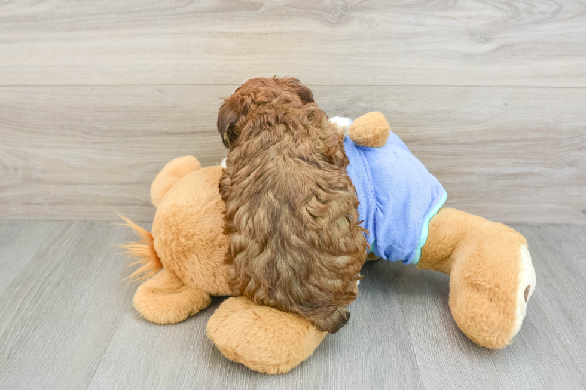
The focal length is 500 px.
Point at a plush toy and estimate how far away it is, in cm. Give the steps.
Location: (390, 238)
Endpoints: (127, 252), (525, 246)
Size in the image = √((525 − 127)² + (252 − 246)²) = 398 px
Physical size ≈ 47.1 cm
Distance from the camera = focal length × physical size ÷ size in the image = 500 × 47.1 ÷ 398 = 59.2 cm
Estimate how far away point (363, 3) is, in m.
0.67
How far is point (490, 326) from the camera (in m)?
0.55
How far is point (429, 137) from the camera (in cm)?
74.9
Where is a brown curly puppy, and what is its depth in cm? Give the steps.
Location: (289, 202)
Endpoints: (262, 79), (320, 329)
Size in the image = √((320 − 262)² + (329 − 79)²) = 257 px
Physical size ≈ 26.6 cm
Distance from the camera = focal length × physical size ÷ size in the image = 500 × 26.6 ÷ 257 = 51.8 cm
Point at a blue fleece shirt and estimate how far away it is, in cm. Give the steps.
Location: (394, 197)
Endpoints: (378, 147), (414, 263)
Size in the image = √((414 − 378)² + (263 − 147)²) = 121 px
Physical size ≈ 14.3 cm
Distance from the camera = focal length × physical size ÷ size in the image = 500 × 14.3 ÷ 121 = 59.1 cm
